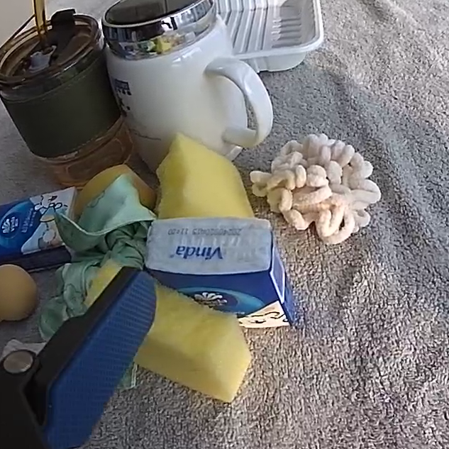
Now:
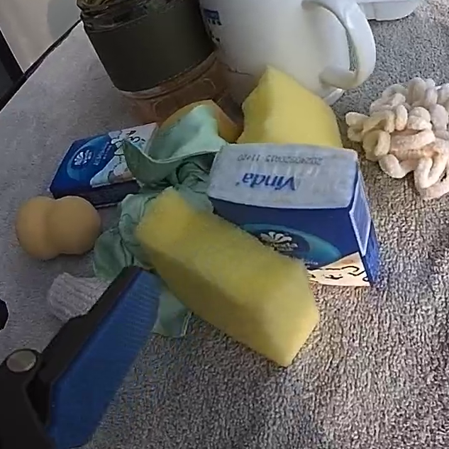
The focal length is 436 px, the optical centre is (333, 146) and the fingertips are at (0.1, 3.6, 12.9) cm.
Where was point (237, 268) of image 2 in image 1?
[181, 327]
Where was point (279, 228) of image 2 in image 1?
[211, 289]
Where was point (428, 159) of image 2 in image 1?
[327, 211]
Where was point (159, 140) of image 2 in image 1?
[88, 212]
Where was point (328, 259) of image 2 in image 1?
[253, 309]
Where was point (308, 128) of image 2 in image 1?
[222, 194]
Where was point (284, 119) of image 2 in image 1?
[199, 187]
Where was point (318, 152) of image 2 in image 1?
[236, 223]
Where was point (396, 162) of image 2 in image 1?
[299, 215]
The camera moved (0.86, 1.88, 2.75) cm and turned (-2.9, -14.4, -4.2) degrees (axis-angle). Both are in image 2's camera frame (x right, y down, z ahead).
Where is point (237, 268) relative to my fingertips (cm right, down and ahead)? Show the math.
In image 1: (181, 327)
Lens distortion: too large to triangulate
Estimated depth ~ 14.3 cm
Right of the camera ~ -3.3 cm
Down from the camera ~ 4.2 cm
From the fingertips = (right, down, depth) - fingertips = (-3.3, 4.2, 14.3) - (0.1, 3.6, 12.9) = (-3.4, 0.6, 1.4) cm
Between the fingers? maybe
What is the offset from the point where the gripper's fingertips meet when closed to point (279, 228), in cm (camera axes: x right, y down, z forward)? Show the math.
In image 1: (211, 289)
Lens distortion: too large to triangulate
Estimated depth ~ 14.9 cm
Right of the camera = (x - centre x) * depth / focal length = (279 - 333) * 14.9 / 436 = -1.8 cm
Down from the camera = (y - centre y) * depth / focal length = (228 - 146) * 14.9 / 436 = 2.8 cm
From the fingertips = (right, down, depth) - fingertips = (-1.8, 2.8, 14.9) - (0.1, 3.6, 12.9) = (-1.9, -0.8, 2.0) cm
Between the fingers? no
